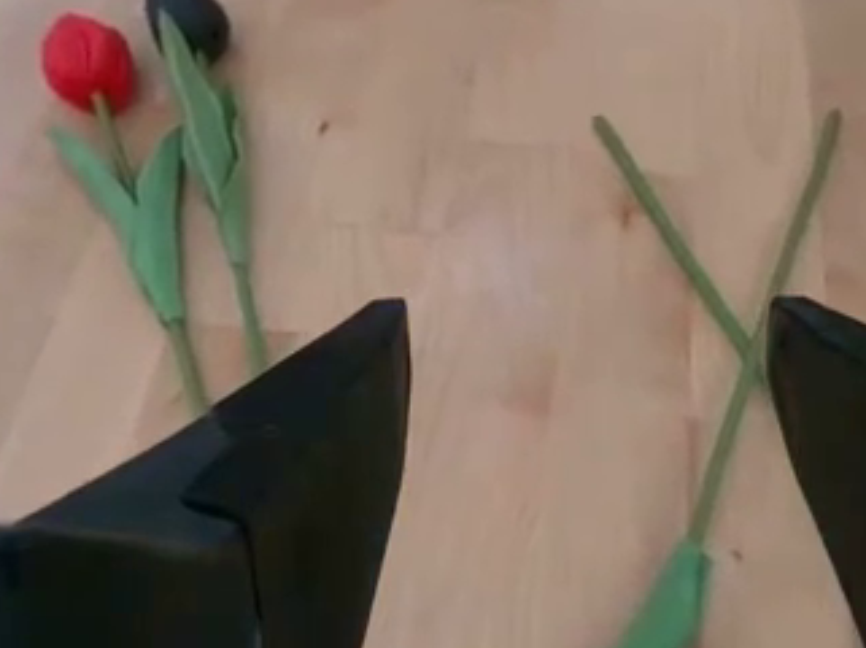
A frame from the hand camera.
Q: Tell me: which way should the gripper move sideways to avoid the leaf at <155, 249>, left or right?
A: Right.
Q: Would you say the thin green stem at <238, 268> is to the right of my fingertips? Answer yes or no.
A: No.
